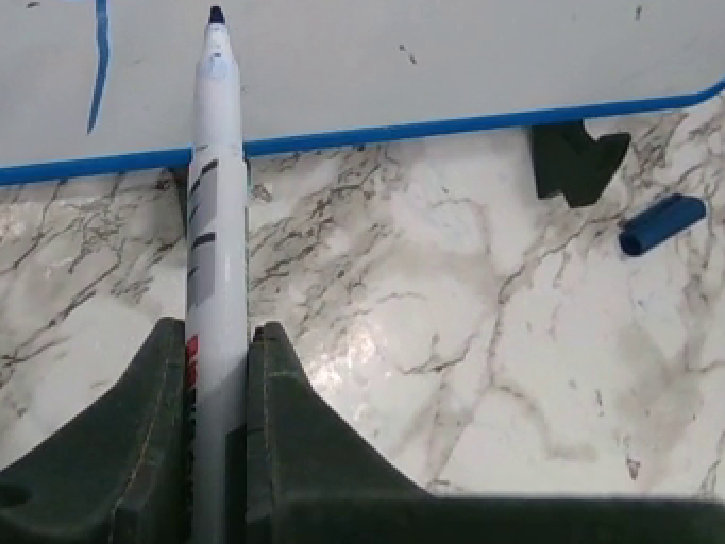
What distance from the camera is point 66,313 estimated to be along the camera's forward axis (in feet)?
0.76

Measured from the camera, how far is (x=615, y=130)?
0.35 meters

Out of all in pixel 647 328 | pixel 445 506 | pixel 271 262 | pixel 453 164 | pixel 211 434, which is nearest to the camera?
pixel 445 506

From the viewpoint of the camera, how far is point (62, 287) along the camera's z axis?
0.23m

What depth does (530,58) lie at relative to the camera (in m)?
0.27

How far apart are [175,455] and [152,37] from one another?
0.13 m

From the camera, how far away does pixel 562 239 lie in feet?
1.09

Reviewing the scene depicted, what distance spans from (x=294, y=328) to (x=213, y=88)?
0.452ft

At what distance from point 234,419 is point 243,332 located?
1.5 cm

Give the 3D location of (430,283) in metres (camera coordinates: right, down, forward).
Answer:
(0.023, 0.004, 0.298)

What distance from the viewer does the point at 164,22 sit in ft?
0.65

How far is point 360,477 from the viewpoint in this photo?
0.08 metres

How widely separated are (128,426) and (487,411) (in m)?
0.23

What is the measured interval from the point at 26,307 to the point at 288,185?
9.2cm

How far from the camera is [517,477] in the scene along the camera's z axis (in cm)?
31.0

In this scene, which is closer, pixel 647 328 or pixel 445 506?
pixel 445 506

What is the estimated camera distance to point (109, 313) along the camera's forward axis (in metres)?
0.24

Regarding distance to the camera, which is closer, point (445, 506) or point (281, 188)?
point (445, 506)

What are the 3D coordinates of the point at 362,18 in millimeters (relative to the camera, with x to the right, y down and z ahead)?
(0, -69, 226)

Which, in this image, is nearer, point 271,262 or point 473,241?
point 271,262

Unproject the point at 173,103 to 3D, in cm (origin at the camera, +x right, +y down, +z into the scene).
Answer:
(-5.1, -4.5, 21.8)

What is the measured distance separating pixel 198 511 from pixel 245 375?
2.2 cm

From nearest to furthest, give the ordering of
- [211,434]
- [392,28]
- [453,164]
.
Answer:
1. [211,434]
2. [392,28]
3. [453,164]
